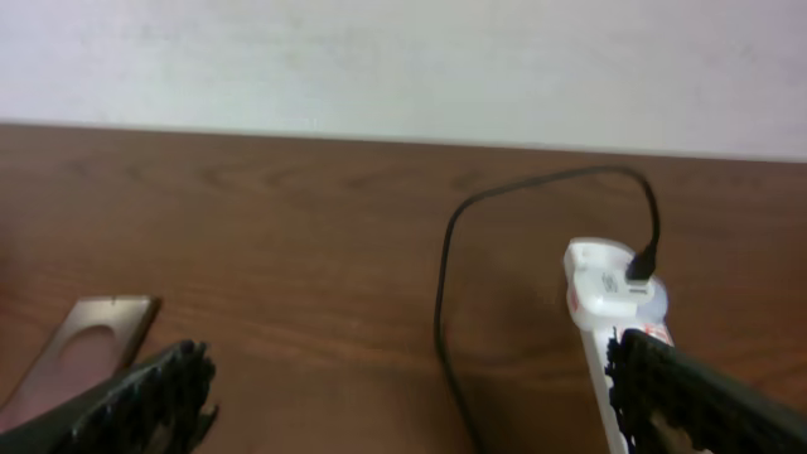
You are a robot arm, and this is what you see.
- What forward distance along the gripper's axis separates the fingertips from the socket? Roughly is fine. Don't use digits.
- Nineteen centimetres
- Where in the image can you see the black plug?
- (641, 267)
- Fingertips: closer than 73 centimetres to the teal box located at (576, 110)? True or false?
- Teal box not visible
